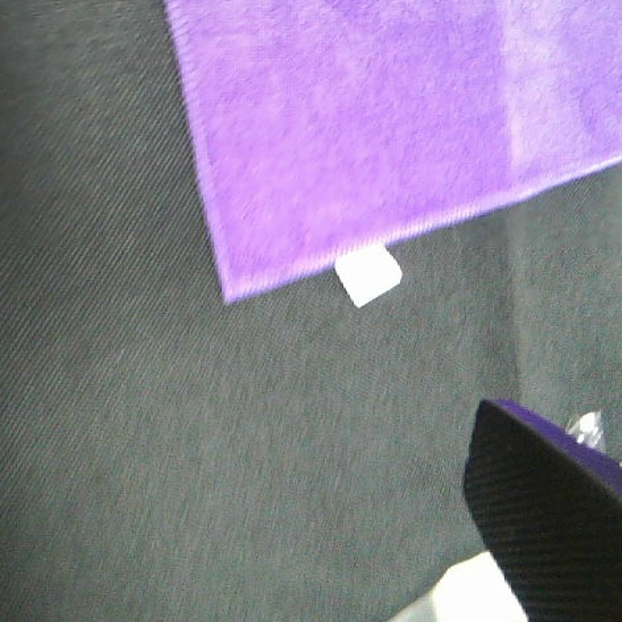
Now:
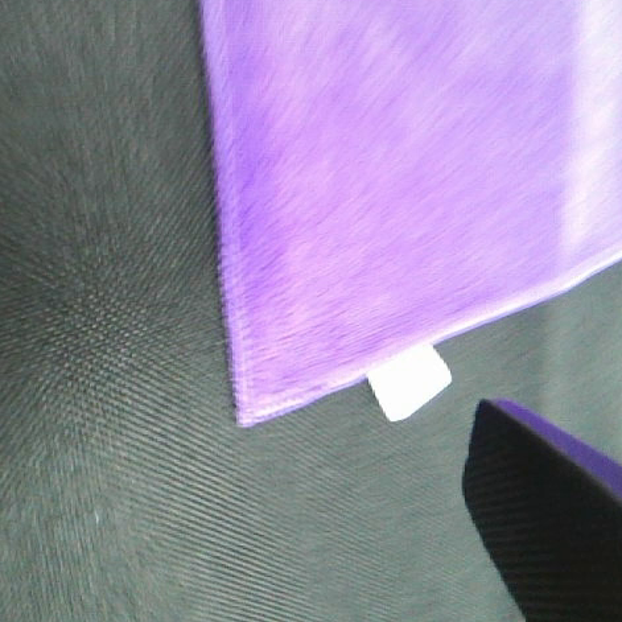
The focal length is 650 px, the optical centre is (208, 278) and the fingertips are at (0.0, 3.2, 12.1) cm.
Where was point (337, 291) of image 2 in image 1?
[297, 197]
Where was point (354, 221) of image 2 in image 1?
[306, 143]
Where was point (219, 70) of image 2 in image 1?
[181, 32]
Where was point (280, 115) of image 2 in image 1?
[234, 61]
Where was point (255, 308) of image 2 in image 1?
[227, 207]
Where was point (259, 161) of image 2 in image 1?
[219, 97]
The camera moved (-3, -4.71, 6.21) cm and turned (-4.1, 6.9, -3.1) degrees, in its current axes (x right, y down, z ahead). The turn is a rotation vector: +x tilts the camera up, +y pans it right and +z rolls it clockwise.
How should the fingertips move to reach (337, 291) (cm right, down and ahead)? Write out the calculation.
Same point in image 1: (297, 197)
Lens distortion: small
Without the rotation = (297, 197) rotated by (4.1, -6.9, 3.1) degrees = (224, 153)
Parallax in y = 153 - 291 = -138 px
Pixels from centre = 153 - 278 = -125 px
Depth = (focal length * move down - pixels from centre * move ahead) / parallax = (650 * (-4.71) - (-125) * 6.21) / (-138) = (-3061.5 - (-776.25)) / (-138) = -2285.25 / (-138) = 16.6 cm
Right of the camera = (x - centre x) * depth / focal length = (337 - 208) * 16.6 / 650 = 3.3 cm
Down from the camera = (y - centre y) * depth / focal length = (291 - 278) * 16.6 / 650 = 0.3 cm
Offset = (right, down, depth) - fingertips = (3.3, 0.3, 16.6) - (0.0, 3.2, 12.1) = (3.3, -2.9, 4.5) cm
Between the fingers? no
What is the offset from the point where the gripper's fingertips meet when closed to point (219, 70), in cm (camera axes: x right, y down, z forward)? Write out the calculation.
Same point in image 1: (181, 32)
Lens distortion: small
Without the rotation = (181, 32) rotated by (4.1, -6.9, 3.1) degrees = (115, -29)
Parallax in x = 115 - 219 = -104 px
Pixels from centre = 115 - 208 = -93 px
Depth = (focal length * move right - pixels from centre * move ahead) / parallax = (650 * (-3) - (-93) * 6.21) / (-104) = (-1950 - (-577.53)) / (-104) = -1372.47 / (-104) = 13.2 cm
Right of the camera = (x - centre x) * depth / focal length = (219 - 208) * 13.2 / 650 = 0.2 cm
Down from the camera = (y - centre y) * depth / focal length = (70 - 278) * 13.2 / 650 = -4.2 cm
Offset = (right, down, depth) - fingertips = (0.2, -4.2, 13.2) - (0.0, 3.2, 12.1) = (0.2, -7.4, 1.1) cm
Between the fingers? no
